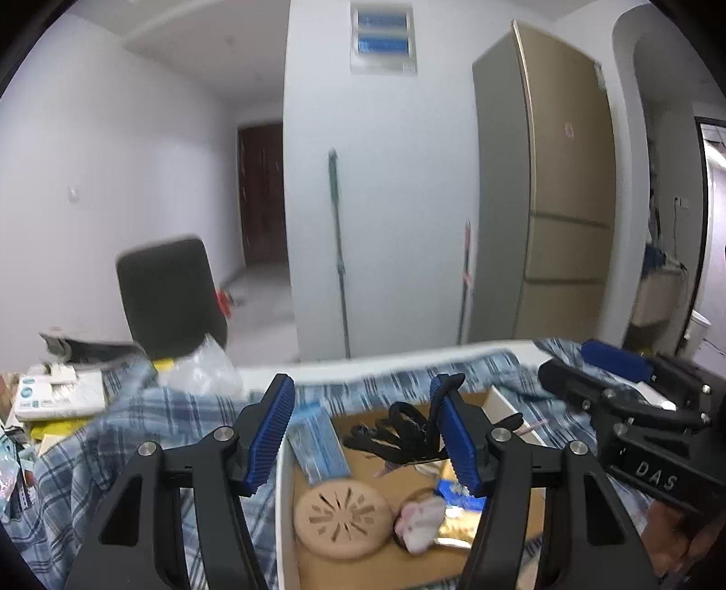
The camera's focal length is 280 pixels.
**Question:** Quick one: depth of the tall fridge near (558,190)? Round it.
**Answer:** 31 inches

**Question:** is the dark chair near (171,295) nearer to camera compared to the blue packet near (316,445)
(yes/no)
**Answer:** no

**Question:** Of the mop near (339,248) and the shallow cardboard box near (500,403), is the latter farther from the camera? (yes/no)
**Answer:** no

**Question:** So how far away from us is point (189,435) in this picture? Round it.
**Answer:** 8 inches

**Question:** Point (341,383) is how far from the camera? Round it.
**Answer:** 15 inches

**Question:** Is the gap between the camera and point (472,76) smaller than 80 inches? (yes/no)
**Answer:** yes

